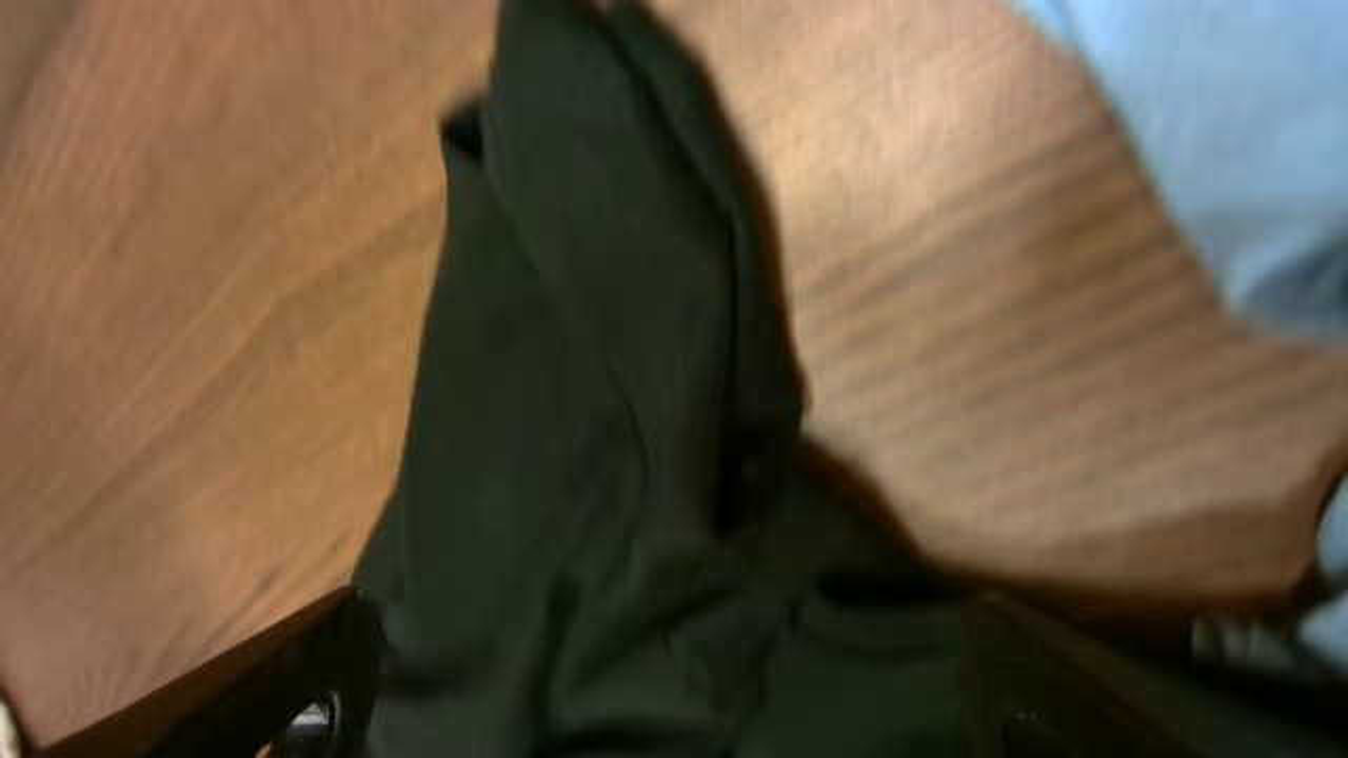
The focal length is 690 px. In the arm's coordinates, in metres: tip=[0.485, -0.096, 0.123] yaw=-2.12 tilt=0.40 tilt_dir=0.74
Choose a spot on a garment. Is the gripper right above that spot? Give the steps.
Garment: at (653, 599)
Where the gripper would land: (826, 369)
Gap right in the picture ≈ -0.054 m
Gap up in the picture ≈ -0.092 m
Picture right, in the arm's axes = (cos(yaw), sin(yaw)) = (cos(-2.12), sin(-2.12)) = (-0.522, -0.853)
Picture up, in the arm's axes = (-sin(yaw), cos(yaw)) = (0.853, -0.522)
Move = gap right · picture right + gap up · picture up = -0.054 · (-0.522, -0.853) + (-0.092) · (0.853, -0.522) = (-0.050, 0.094) m
Target = tip + move = (0.485, -0.096) + (-0.050, 0.094) = (0.435, -0.002) m
Distance to move = √((-0.050)² + 0.094²) = 0.106 m
Lined up (within 0.02 m)? 0.106 ≥ 0.02, so no
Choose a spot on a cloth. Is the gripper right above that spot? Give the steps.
Cloth: at (1218, 72)
Where the gripper would land: (826, 369)
Gap right in the picture ≈ 0.079 m
Gap up in the picture ≈ 0.080 m
Picture right, in the arm's axes = (cos(yaw), sin(yaw)) = (cos(-2.12), sin(-2.12)) = (-0.522, -0.853)
Picture up, in the arm's axes = (-sin(yaw), cos(yaw)) = (0.853, -0.522)
Move = gap right · picture right + gap up · picture up = 0.079 · (-0.522, -0.853) + 0.080 · (0.853, -0.522) = (0.027, -0.109) m
Target = tip + move = (0.485, -0.096) + (0.027, -0.109) = (0.512, -0.205) m
Distance to move = √(0.027² + (-0.109)²) = 0.112 m
Lined up (within 0.02 m)? 0.112 ≥ 0.02, so no
